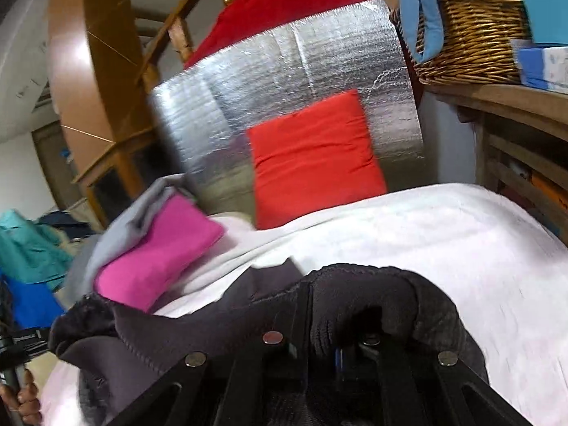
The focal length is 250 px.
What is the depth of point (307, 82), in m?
0.752
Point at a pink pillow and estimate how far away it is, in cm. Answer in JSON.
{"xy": [180, 234], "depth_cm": 45.7}
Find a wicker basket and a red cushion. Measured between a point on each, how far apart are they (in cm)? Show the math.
Wicker basket: pixel (489, 59), depth ≈ 30.8 cm
Red cushion: pixel (314, 160), depth ≈ 70.4 cm
Gap across the image ≈ 34.7 cm
Depth gap = 70.4 − 30.8 = 39.6 cm
Straight-line distance = √(gap across the image² + depth gap²) = √(34.7² + 39.6²) = 52.7 cm
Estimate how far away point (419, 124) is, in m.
0.748
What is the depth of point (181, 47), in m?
0.740
